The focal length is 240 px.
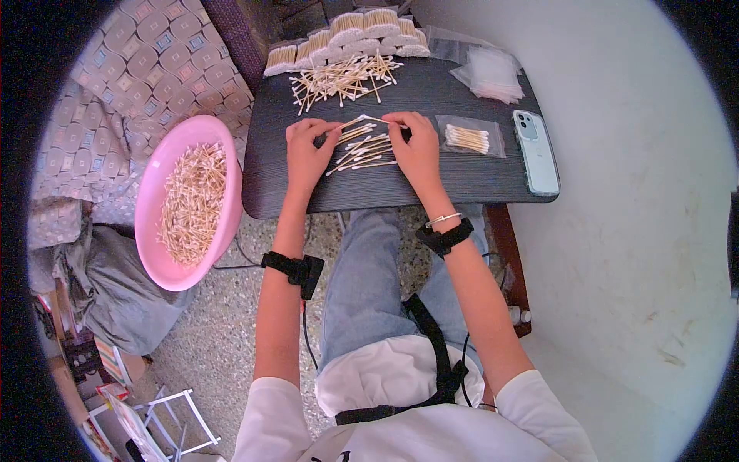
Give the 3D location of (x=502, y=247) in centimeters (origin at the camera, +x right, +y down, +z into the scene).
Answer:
(42.3, 1.2, 79.4)

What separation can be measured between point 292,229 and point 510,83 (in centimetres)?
47.9

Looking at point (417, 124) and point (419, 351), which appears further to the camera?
point (419, 351)

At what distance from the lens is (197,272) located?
0.296 meters

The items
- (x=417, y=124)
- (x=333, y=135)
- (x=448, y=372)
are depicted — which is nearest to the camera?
(x=417, y=124)

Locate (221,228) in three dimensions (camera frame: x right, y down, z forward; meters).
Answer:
(-0.256, -0.025, 0.299)

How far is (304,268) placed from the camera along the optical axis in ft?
1.069

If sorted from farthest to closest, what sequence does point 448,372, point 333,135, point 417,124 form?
point 448,372
point 333,135
point 417,124

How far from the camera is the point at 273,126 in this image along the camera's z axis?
13.66 inches

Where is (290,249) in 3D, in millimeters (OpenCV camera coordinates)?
(-131, 7, 302)

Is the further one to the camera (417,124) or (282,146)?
(282,146)

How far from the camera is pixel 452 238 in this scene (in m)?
0.315

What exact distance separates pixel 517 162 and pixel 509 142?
4.0cm

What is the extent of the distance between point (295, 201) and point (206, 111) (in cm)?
40.0

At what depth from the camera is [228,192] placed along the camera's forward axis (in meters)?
0.303

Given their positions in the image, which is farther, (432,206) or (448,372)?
(448,372)

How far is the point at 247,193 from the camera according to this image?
13.67 inches

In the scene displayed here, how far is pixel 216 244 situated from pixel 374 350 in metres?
0.323

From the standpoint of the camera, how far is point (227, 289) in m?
0.818

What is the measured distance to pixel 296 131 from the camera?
0.313 metres

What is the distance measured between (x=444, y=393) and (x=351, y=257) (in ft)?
1.143

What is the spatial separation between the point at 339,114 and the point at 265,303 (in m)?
0.320

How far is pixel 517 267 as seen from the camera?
0.739m
